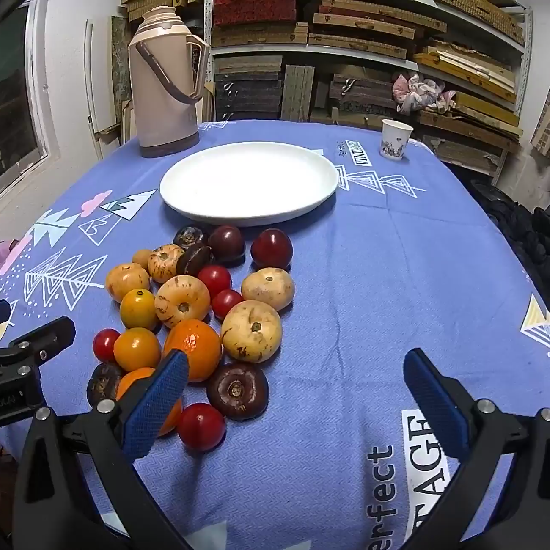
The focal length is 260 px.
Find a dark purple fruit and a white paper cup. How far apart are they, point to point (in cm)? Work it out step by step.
Dark purple fruit: at (227, 243), depth ≈ 24.4 cm
White paper cup: at (396, 132), depth ≈ 46.9 cm
Difference across the image ≈ 40.2 cm
Depth difference = 46.9 - 24.4 = 22.5 cm
Straight-line distance = √(difference across the image² + depth difference²) = √(40.2² + 22.5²) = 46.1 cm
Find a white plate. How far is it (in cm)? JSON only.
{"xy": [246, 184], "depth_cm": 37.9}
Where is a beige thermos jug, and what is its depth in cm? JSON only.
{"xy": [166, 94], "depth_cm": 40.1}
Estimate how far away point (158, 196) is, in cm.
36.5
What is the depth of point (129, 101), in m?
1.096
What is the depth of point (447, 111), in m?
1.026
